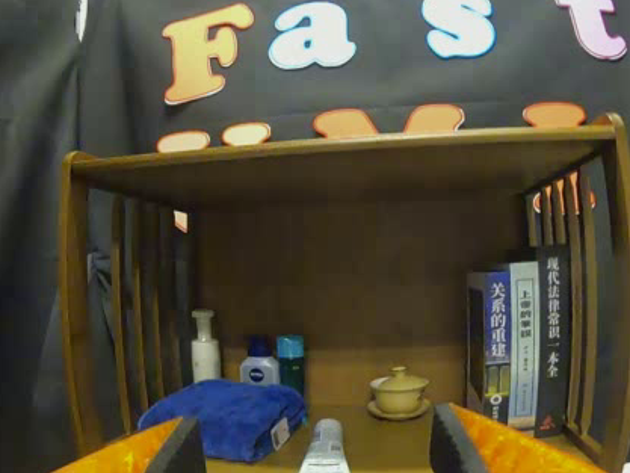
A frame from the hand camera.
> Farther one, the folded blue towel at (227, 419) or the point at (358, 85)?
The point at (358, 85)
> What depth would a depth sensor at the camera report for the small lidded ceramic cup at (399, 393)? Don't use digits.
Twenty-six inches
> Does the camera see the point at (139, 420) at a greater distance than the point at (304, 318)?
No
> Between the point at (17, 18) and the point at (450, 188), which is at greater depth?
The point at (17, 18)
